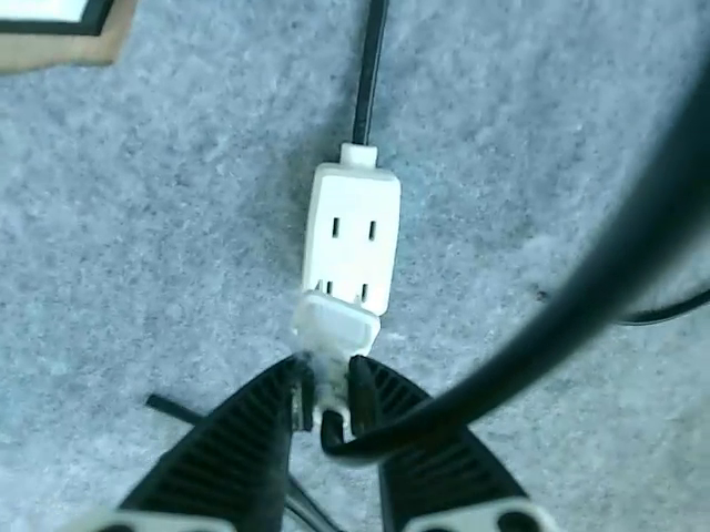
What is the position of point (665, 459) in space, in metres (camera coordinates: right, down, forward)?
(0.143, 0.093, 0.242)

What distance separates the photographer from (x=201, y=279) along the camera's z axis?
181 mm

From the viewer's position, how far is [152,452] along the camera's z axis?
0.208 meters

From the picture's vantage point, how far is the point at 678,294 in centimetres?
20.5

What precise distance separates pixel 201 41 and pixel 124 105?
3.1cm

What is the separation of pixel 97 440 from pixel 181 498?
0.150 m

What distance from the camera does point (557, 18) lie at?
16.0cm

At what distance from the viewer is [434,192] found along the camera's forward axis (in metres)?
0.178

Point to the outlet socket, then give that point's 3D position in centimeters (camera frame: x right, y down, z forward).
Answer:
(353, 237), at (-0.5, -0.9, 16.2)

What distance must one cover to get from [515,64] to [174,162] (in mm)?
116

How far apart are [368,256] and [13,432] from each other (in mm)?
159

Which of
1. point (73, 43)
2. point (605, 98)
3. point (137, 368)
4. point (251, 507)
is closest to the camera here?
point (251, 507)

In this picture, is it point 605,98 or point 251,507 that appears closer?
point 251,507

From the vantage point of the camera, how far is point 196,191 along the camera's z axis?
169mm

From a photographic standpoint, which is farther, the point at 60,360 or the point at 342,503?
the point at 342,503

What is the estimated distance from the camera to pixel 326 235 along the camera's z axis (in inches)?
6.35

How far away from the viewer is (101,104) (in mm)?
155

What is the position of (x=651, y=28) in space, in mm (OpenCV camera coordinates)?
(93, -78, 164)
